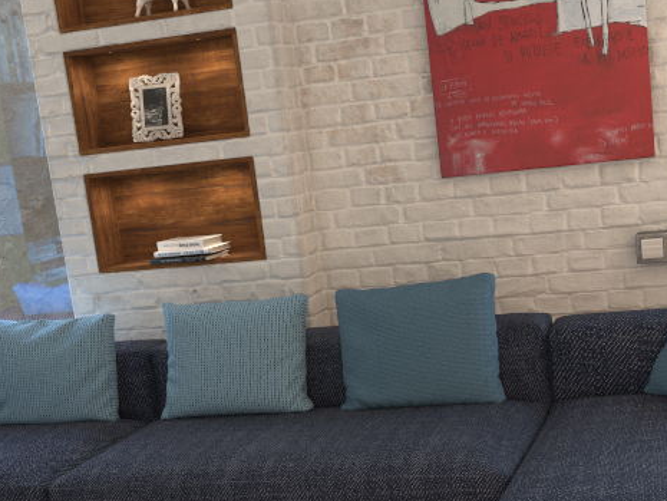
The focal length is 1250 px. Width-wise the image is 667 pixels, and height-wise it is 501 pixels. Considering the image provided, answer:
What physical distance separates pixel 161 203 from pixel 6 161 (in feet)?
2.43

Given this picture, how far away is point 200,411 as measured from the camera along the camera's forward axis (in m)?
4.22

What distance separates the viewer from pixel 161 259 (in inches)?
186

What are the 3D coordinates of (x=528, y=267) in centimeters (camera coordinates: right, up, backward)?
(70, -6, -447)

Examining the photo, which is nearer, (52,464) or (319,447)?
(319,447)

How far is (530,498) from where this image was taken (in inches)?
118

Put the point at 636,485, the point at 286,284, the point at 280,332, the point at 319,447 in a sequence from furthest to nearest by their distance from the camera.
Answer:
the point at 286,284 → the point at 280,332 → the point at 319,447 → the point at 636,485

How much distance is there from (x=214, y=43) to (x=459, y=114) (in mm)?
959

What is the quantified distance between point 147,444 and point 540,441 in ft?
4.13

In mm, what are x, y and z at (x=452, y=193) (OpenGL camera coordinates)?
(428, 199, -4522)

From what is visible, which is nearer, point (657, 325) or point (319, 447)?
point (319, 447)

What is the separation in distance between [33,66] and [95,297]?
2.86 feet

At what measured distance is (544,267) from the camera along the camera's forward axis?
445 cm

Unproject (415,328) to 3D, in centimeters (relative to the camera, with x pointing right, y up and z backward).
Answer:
(26, -25, -400)

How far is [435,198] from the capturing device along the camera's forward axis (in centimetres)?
454

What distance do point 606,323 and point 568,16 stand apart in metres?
1.06

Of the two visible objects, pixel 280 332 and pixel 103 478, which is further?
pixel 280 332

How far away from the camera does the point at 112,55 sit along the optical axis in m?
4.86

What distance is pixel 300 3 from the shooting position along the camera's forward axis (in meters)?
4.61

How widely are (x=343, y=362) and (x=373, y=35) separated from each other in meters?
1.20

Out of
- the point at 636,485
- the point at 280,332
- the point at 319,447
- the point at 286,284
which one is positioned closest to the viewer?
the point at 636,485

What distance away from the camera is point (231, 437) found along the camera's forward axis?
3.90 metres

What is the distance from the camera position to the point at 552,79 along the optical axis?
4.33 meters
